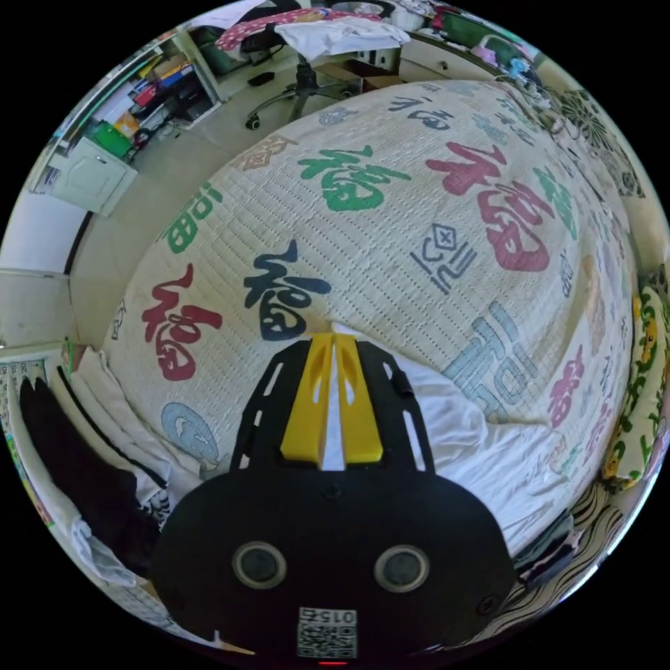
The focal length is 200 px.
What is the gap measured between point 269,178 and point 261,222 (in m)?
0.060

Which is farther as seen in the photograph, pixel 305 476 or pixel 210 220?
pixel 210 220

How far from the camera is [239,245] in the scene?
0.604 feet

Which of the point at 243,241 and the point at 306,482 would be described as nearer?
the point at 306,482

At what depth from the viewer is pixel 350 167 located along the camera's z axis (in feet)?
0.562

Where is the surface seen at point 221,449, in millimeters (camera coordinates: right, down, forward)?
(-140, 138, 203)

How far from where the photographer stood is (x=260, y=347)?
0.190 m

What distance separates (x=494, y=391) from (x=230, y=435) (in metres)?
0.314

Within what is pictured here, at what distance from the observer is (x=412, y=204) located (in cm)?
17.0

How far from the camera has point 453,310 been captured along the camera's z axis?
0.563ft

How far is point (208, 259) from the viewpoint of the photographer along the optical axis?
187 mm

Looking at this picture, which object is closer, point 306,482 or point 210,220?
point 306,482

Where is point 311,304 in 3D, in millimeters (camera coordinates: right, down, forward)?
(-20, -34, 184)

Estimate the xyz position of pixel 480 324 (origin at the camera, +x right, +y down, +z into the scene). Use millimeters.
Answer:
(154, -16, 171)

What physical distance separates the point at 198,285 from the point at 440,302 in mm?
259

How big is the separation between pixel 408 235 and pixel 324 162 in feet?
0.428

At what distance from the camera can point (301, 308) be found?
0.607ft

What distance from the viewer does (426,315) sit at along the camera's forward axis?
6.87 inches

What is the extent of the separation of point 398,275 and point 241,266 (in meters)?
0.159

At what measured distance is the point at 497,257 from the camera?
169 mm

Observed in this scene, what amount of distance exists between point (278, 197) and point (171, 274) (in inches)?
6.34
